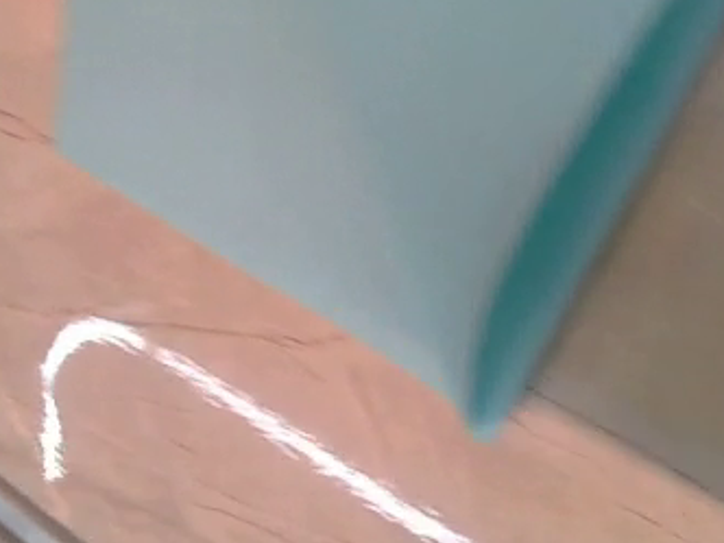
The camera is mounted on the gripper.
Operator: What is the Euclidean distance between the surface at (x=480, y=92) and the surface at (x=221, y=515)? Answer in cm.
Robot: 9.7
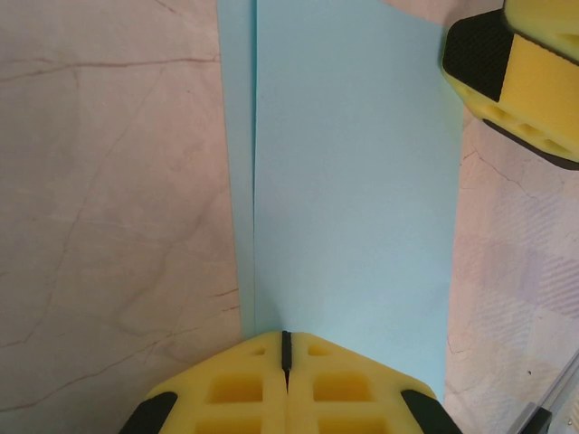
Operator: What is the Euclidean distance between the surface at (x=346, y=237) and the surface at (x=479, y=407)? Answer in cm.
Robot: 20.5
